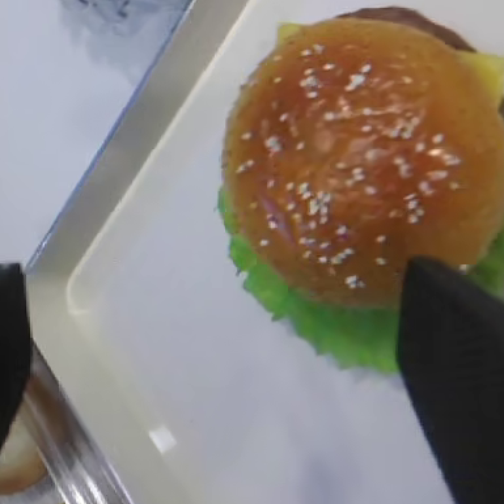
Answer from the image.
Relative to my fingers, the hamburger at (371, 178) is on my right.
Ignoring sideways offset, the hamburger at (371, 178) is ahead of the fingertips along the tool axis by 61 mm.
